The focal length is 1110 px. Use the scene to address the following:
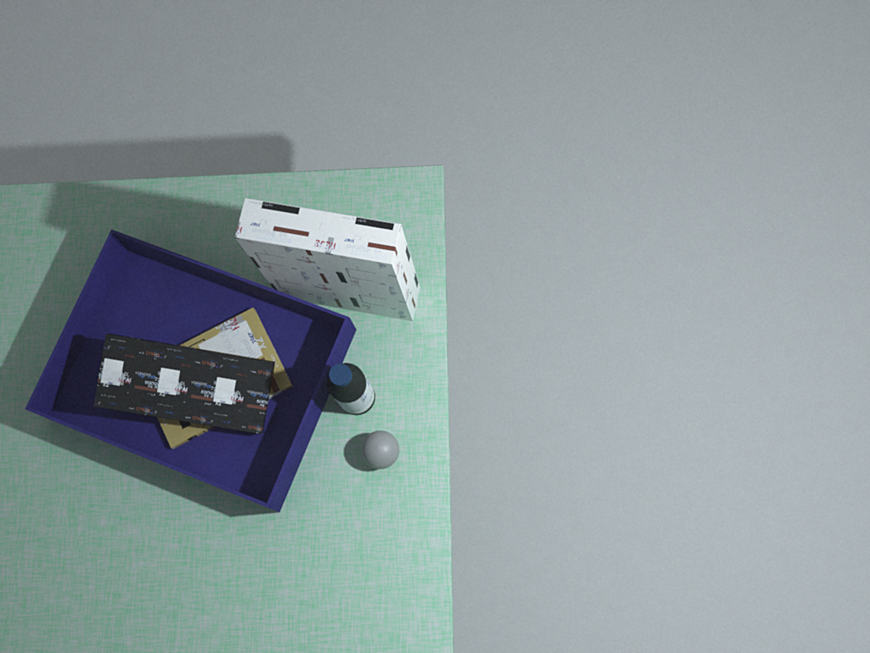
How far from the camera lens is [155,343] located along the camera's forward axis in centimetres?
163.9

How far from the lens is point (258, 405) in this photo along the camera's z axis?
165.2 cm

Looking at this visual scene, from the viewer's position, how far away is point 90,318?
1729 mm

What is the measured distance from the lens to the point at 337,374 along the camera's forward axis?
1.524 meters

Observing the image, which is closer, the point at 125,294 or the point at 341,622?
the point at 341,622

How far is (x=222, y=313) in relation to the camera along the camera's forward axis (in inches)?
68.22

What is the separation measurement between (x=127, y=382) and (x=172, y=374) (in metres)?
0.066

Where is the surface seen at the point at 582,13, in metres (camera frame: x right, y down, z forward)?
(0.340, -0.722, 2.558)

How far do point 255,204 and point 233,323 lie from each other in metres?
0.305

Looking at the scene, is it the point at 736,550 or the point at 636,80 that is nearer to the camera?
the point at 736,550

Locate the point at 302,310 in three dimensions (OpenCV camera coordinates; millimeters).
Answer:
(-203, -25, 1703)

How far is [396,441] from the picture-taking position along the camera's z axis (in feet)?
5.344

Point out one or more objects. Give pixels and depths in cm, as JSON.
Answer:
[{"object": "ball", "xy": [380, 449], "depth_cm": 160.6}]

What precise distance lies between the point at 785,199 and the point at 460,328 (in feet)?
2.498

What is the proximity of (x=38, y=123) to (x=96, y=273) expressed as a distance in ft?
3.470

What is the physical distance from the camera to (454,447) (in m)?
2.328

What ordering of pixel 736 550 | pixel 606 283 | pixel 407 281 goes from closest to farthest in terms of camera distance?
pixel 407 281 → pixel 736 550 → pixel 606 283

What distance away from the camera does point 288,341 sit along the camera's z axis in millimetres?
1713
